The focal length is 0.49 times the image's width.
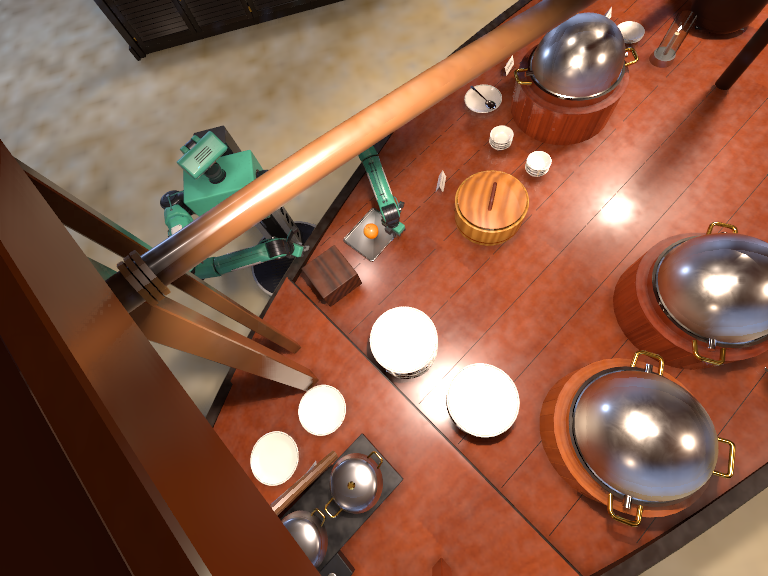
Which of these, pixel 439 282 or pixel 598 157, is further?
pixel 598 157

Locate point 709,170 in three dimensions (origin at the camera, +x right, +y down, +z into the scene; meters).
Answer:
(1.547, -0.558, 1.860)

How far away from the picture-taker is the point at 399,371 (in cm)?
151.6

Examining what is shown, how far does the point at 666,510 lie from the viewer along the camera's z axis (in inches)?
49.19

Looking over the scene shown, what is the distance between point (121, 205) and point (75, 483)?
3.777m

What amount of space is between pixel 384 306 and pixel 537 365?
2.330ft

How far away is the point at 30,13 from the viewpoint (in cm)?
448.2

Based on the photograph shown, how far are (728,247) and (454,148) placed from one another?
1256mm

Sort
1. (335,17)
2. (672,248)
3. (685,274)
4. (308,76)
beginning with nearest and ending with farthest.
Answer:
1. (685,274)
2. (672,248)
3. (308,76)
4. (335,17)

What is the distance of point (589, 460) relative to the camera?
4.122ft

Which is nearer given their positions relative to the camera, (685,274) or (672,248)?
(685,274)

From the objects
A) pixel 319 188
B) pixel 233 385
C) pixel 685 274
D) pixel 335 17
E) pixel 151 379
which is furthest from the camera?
pixel 335 17

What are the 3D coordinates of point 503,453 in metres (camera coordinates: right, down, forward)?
(0.474, 0.656, 1.552)

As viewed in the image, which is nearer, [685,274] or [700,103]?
[685,274]

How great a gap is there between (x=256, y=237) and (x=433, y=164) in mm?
1625

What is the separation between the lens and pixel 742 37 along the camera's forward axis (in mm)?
2101

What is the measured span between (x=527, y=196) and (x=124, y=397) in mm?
1795

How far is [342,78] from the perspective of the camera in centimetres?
353.1

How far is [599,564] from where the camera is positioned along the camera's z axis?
139.2 cm

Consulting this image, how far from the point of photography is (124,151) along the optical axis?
3.552m

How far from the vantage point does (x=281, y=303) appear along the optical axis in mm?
1824

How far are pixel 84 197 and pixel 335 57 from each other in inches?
100.87

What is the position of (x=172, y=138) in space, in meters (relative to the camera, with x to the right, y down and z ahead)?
(-1.910, -1.350, 3.534)
